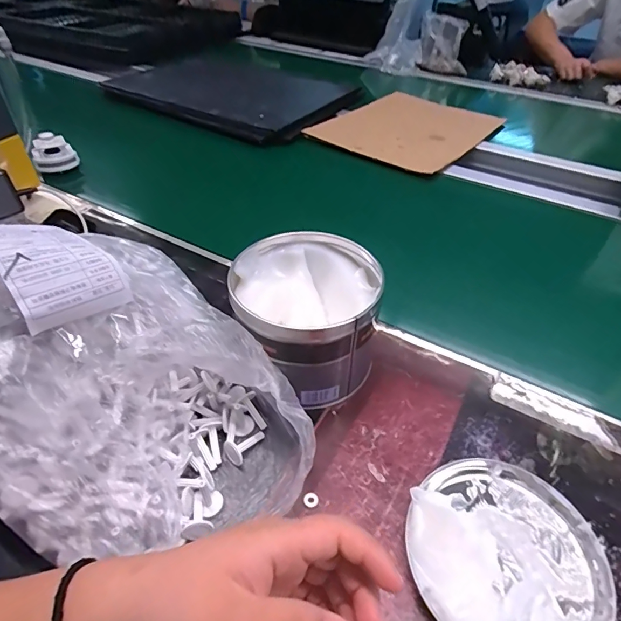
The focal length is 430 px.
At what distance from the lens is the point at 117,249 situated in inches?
14.68

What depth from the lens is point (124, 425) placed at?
0.315 meters

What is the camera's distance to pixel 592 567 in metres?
0.290

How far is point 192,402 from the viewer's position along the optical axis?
354 millimetres

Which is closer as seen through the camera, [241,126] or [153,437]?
[153,437]

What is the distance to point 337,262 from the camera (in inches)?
15.85

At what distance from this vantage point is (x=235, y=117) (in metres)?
0.844

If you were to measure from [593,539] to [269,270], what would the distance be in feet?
1.057

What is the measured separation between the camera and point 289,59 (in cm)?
151.0

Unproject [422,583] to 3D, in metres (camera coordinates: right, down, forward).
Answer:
(0.071, 0.174, 0.273)

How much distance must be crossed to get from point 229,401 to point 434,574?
192 mm

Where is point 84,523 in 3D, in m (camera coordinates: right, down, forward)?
(-0.145, 0.137, 0.277)

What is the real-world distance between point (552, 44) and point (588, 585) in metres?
1.527

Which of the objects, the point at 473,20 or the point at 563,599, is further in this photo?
the point at 473,20

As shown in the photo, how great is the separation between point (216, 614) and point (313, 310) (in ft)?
0.854

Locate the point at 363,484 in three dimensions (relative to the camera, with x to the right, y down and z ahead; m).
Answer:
(0.041, 0.134, 0.330)

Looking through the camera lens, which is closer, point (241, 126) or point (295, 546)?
point (295, 546)

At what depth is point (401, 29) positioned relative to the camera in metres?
1.130

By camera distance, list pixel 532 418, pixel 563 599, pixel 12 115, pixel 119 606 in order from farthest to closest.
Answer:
pixel 12 115, pixel 532 418, pixel 563 599, pixel 119 606

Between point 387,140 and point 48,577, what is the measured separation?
0.791 m

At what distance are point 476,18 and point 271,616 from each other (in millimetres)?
1544

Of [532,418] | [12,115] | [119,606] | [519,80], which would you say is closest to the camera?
[119,606]

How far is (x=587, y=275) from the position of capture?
0.744 metres
